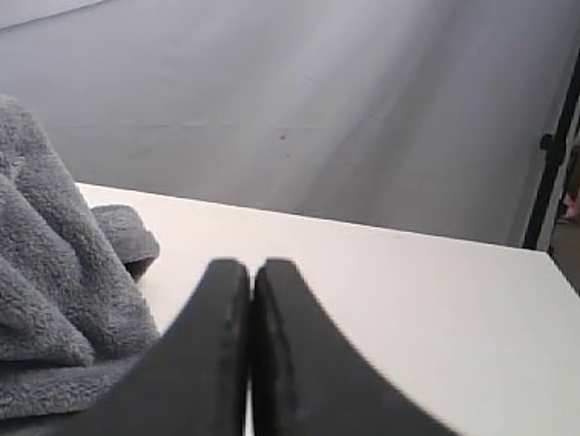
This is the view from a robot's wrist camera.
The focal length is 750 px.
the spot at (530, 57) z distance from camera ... 126 centimeters
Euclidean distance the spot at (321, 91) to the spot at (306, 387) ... 119 centimeters
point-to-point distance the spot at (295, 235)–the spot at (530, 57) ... 75 centimeters
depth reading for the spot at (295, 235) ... 68 centimeters
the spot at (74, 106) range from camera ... 120 centimeters
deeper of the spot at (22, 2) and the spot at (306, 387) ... The spot at (22, 2)
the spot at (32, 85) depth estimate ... 118 centimeters
